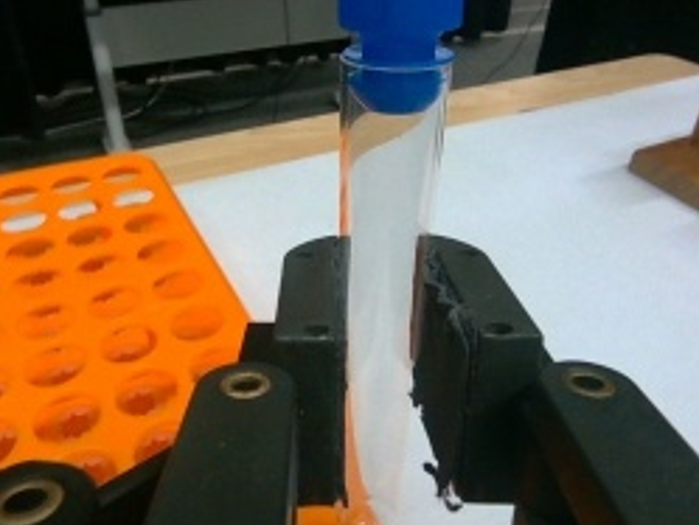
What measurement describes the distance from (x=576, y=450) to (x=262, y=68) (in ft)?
7.673

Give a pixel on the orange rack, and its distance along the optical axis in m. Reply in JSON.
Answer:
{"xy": [9, 313], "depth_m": 0.200}

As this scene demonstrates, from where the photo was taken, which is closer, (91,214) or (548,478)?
(548,478)

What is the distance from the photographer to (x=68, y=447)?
0.158 meters

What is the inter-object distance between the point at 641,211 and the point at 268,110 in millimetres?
1735

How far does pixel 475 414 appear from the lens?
0.261 ft

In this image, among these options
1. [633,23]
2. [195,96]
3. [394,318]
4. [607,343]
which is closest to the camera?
[394,318]

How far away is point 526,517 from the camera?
0.249ft

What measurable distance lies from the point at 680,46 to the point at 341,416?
4.773ft

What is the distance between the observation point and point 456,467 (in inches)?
3.30

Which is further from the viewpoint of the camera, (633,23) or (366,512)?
(633,23)

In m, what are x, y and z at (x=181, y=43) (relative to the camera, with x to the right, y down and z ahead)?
(-0.460, -0.596, 1.641)

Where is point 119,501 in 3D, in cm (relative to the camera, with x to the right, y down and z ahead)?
(-2.5, 2.6, 6.5)

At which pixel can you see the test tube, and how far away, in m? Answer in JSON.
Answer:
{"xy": [388, 228], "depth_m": 0.073}

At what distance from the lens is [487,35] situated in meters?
2.690

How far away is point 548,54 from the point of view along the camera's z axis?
5.095 ft

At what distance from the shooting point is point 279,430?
0.064 m

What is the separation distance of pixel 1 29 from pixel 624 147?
141.3 centimetres

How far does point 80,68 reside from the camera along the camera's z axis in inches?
75.66
